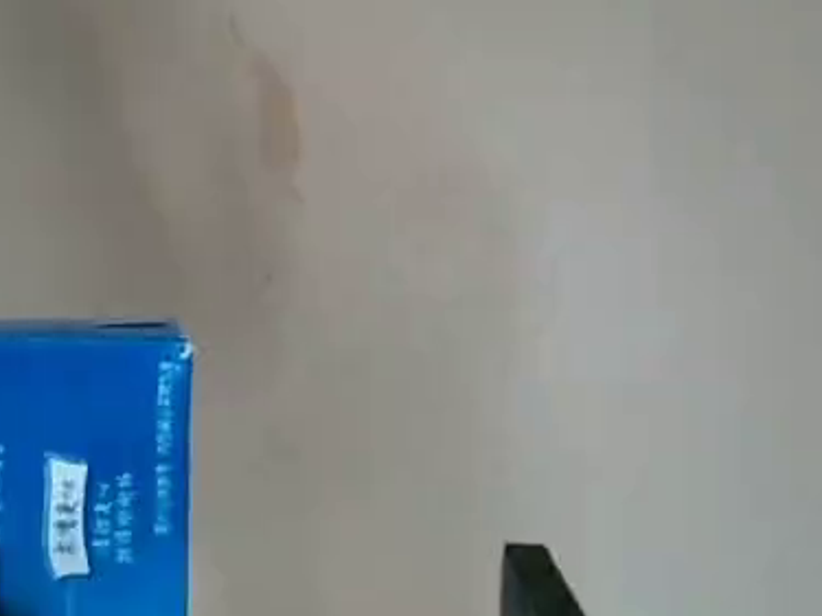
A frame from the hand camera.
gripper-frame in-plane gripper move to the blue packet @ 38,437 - left 45 mm / up 17 mm
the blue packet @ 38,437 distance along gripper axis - 16 mm
